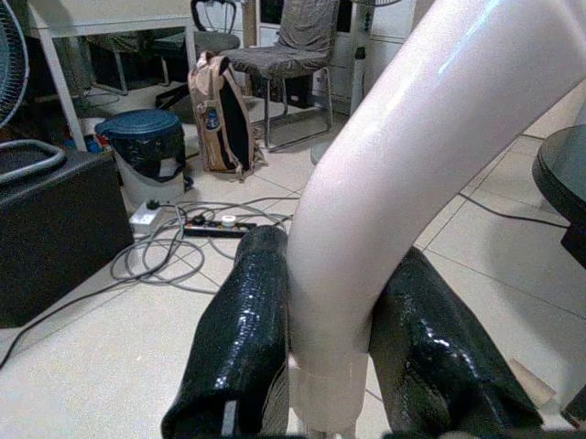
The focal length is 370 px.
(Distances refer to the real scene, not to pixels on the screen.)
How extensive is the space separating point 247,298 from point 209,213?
3.954ft

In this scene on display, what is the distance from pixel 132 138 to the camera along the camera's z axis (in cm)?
110.5

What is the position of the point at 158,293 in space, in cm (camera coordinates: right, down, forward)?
(-34.4, 19.5, 94.4)

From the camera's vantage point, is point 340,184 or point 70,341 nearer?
point 340,184

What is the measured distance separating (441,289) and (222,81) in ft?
4.549

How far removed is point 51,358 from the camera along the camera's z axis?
0.796 meters

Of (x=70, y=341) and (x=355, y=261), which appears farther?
(x=70, y=341)

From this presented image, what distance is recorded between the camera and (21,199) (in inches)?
31.74

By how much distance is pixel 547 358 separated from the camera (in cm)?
80.1

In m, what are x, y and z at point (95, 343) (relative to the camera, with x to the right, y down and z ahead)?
(-0.443, 0.284, 0.826)

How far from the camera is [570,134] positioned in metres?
0.909

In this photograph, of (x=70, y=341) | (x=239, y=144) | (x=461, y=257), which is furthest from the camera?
(x=239, y=144)

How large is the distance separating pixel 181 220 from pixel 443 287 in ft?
3.805

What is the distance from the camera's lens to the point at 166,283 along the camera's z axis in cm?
97.0

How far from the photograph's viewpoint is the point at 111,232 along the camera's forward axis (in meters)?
1.026

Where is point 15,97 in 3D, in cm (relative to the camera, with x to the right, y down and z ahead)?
(-60.8, -26.2, 80.6)

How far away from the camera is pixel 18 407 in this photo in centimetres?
71.2

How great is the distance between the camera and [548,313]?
2.927 ft

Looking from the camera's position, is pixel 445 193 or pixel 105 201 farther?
pixel 105 201

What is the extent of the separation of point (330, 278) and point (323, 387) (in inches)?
1.52

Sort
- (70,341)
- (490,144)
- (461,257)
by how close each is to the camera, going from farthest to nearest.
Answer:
(461,257)
(70,341)
(490,144)

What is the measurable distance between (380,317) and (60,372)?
0.911m

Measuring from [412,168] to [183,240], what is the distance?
1.120 m
